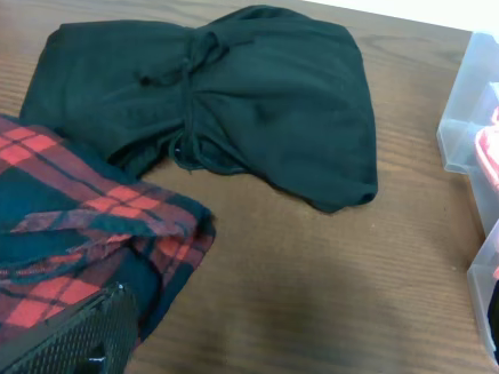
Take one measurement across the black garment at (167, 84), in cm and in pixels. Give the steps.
True size ~ 30.0 cm
Endpoints: (40, 60), (373, 123)
Size in pixels = sqrt((373 - 40)**2 + (123 - 60)**2) = 339 px
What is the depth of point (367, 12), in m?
0.575
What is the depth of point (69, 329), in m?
0.075
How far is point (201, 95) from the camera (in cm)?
28.3
